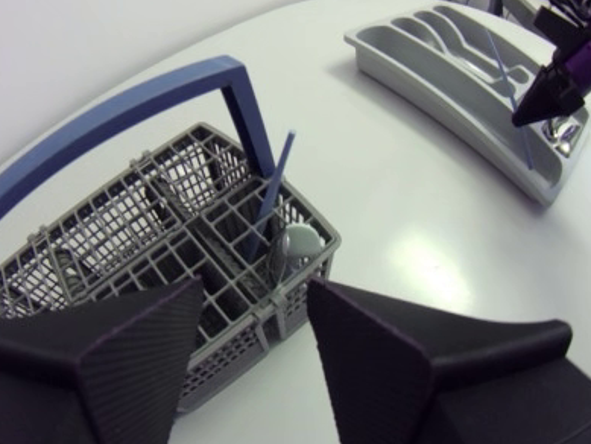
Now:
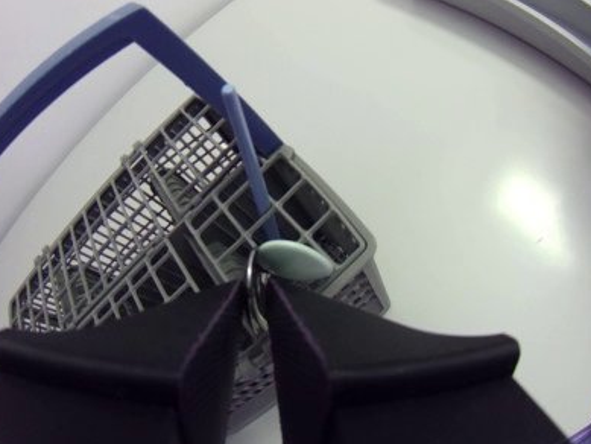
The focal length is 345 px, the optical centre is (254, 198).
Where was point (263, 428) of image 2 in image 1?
[218, 406]
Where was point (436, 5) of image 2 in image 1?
[374, 85]
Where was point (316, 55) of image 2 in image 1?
[269, 109]
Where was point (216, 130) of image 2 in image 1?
[226, 152]
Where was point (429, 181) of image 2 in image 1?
[353, 219]
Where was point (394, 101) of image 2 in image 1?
[330, 156]
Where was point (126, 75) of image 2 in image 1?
[88, 88]
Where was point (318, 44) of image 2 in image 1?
[272, 100]
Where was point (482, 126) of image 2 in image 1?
[397, 184]
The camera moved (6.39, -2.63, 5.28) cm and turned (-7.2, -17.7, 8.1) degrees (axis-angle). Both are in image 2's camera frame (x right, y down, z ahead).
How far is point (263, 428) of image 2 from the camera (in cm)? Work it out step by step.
In image 1: (218, 406)
Lens distortion: too large to triangulate
Depth: about 20.4 cm
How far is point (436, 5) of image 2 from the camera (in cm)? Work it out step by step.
In image 1: (374, 85)
Lens distortion: too large to triangulate
Depth: about 30.8 cm
